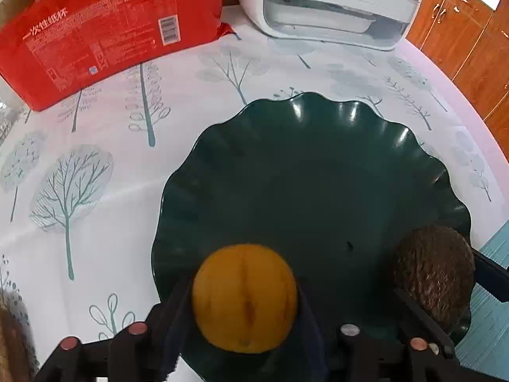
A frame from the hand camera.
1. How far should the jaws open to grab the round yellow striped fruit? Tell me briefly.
Approximately 4.5 cm.
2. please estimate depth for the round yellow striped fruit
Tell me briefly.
I'd say 9.2 cm.
